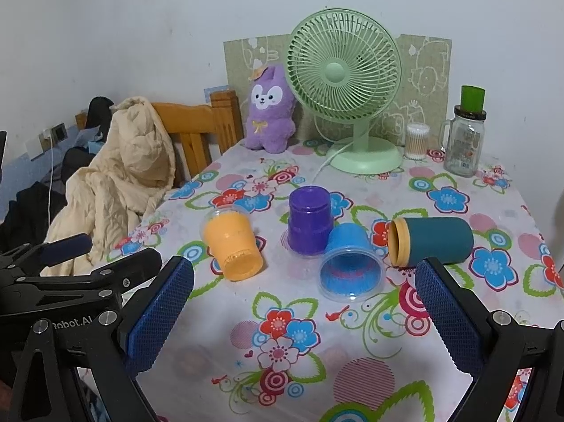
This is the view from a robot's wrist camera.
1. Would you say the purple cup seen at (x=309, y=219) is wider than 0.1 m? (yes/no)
no
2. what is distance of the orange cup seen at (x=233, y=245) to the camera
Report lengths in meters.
From the viewpoint of this photo, the orange cup seen at (x=233, y=245) is 0.316 m away.
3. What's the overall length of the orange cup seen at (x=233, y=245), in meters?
In real life, the orange cup seen at (x=233, y=245) is about 0.093 m long.
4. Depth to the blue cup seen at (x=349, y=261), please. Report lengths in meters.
The estimated depth of the blue cup seen at (x=349, y=261) from the camera is 0.339 m.
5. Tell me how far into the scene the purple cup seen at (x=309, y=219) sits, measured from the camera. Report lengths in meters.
The purple cup seen at (x=309, y=219) appears at a camera distance of 0.335 m.
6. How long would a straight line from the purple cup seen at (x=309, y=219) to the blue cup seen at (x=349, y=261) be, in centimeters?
The distance from the purple cup seen at (x=309, y=219) to the blue cup seen at (x=349, y=261) is 7.7 cm.
